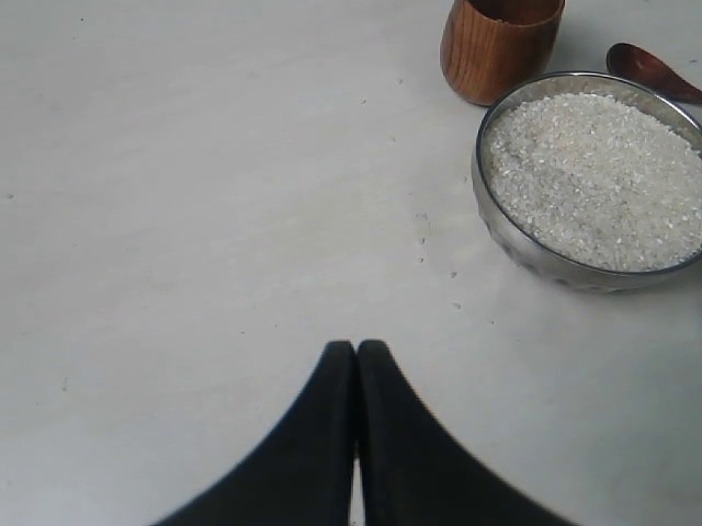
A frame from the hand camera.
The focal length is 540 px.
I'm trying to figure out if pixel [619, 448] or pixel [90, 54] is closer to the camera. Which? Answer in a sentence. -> Of pixel [90, 54] and pixel [619, 448], the one nearer the lens is pixel [619, 448].
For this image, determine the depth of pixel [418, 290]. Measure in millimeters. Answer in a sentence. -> The camera is separated from pixel [418, 290] by 334 mm.
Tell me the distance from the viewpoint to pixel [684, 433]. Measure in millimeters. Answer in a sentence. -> Looking through the camera, pixel [684, 433] is about 296 mm away.
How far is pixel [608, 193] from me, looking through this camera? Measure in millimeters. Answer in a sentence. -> From the lens, pixel [608, 193] is about 312 mm away.
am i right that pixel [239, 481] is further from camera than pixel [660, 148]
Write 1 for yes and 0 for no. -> 0
